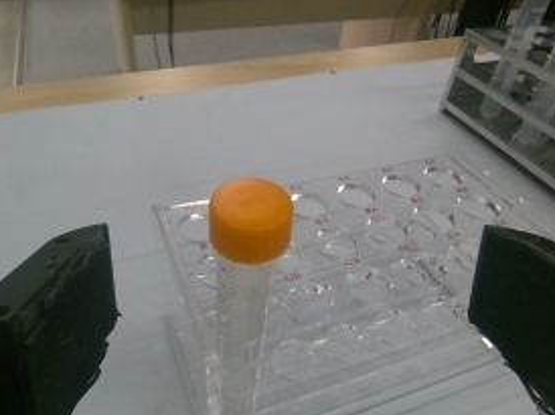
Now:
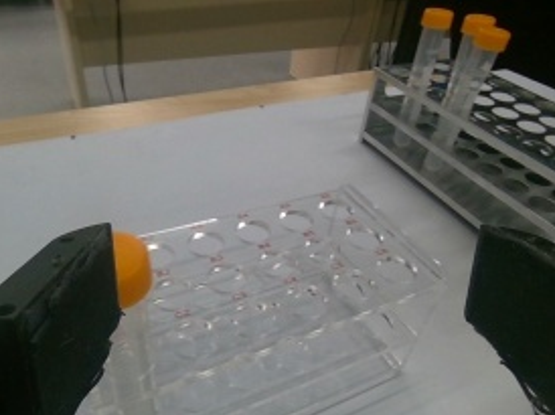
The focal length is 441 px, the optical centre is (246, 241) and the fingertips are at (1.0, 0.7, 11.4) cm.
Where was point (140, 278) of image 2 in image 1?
[283, 230]
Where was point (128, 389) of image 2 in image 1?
[232, 352]
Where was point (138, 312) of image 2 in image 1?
[259, 271]
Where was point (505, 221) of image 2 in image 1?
out of view
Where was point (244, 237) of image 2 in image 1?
[347, 201]
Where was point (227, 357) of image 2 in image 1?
[328, 326]
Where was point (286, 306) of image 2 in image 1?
[401, 275]
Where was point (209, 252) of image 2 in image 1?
[312, 213]
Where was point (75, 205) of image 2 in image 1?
[148, 166]
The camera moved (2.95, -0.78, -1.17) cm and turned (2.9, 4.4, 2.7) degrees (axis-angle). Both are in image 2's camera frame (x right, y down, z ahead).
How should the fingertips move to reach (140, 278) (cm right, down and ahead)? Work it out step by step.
Same point in image 1: (283, 230)
Lens distortion: small
With the camera's turn undone = (283, 230) rotated by (-2.9, -4.4, -2.7) degrees = (249, 251)
Shift in x = 249 - 140 = 109 px
Pixels from centre = 249 - 246 = 3 px
Depth = (focal length × move right - pixels from centre × move ahead) / shift = (441 × 2.95 - 3 × (-1.17)) / 109 = (1300.95 - (-3.51)) / 109 = 1304.46 / 109 = 12.0 cm
Right of the camera = (x - centre x) × depth / focal length = (140 - 246) × 12.0 / 441 = -2.9 cm
Down from the camera = (y - centre y) × depth / focal length = (278 - 241) × 12.0 / 441 = 1.0 cm
Offset = (right, down, depth) - fingertips = (-2.9, 1.0, 12.0) - (1.0, 0.7, 11.4) = (-3.9, 0.3, 0.6) cm
Between the fingers? maybe
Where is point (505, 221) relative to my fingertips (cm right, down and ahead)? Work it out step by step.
Same point in image 1: out of view, so can't triangulate
Depth by eye ≈ 31.0 cm
Right of the camera = (x - centre x) × depth / focal length = (505 - 246) × 31.0 / 441 = 18.2 cm
Down from the camera = (y - centre y) × depth / focal length = (221 - 241) × 31.0 / 441 = -1.4 cm
Offset = (right, down, depth) - fingertips = (18.2, -1.4, 31.0) - (1.0, 0.7, 11.4) = (17.2, -2.1, 19.6) cm
Between the fingers? no
